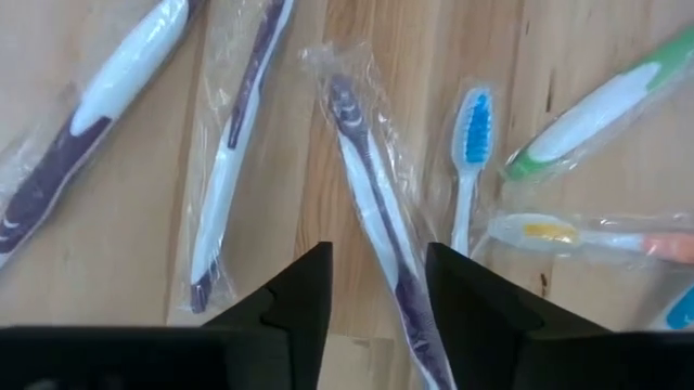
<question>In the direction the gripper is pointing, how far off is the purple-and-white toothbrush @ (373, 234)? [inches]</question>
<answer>1.1 inches</answer>
